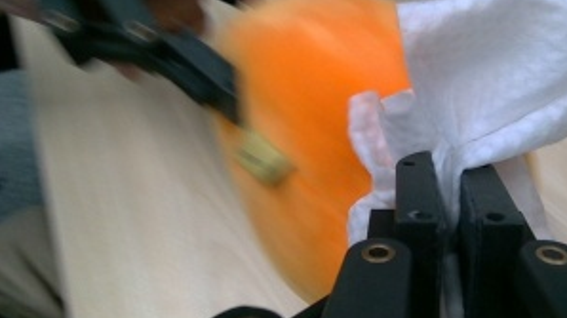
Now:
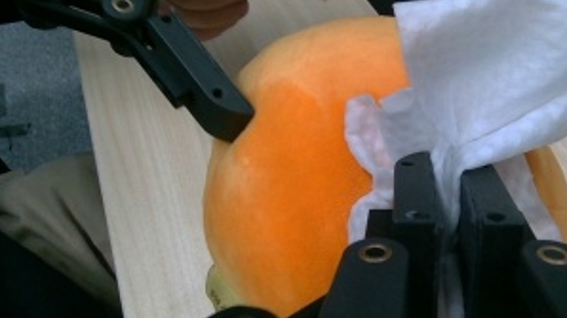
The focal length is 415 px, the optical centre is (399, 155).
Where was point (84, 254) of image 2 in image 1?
[46, 304]
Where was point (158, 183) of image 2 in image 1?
[112, 225]
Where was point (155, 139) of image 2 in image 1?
[109, 182]
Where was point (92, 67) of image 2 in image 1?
[46, 116]
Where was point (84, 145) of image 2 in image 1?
hidden
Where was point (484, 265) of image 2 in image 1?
on the gripper
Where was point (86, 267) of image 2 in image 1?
out of view
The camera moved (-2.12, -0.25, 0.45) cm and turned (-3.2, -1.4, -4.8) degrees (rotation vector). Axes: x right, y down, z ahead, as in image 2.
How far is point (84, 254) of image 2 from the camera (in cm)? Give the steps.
In image 1: (46, 304)
Lens distortion: small
With the camera's turn undone = (46, 304) rotated by (3.2, 1.4, 4.8) degrees = (59, 247)
Parallax in x = 59 - 84 = -25 px
Pixels from centre = 59 - 399 = -340 px
Depth = (focal length * move right - pixels from centre * move ahead) / parallax = (415 * (-2.12) - (-340) * 0.45) / (-25) = (-879.8 - (-153)) / (-25) = -726.8 / (-25) = 29.1 cm
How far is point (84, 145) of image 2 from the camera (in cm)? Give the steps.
In image 1: hidden, so can't triangulate
Estimated depth ≈ 105.7 cm
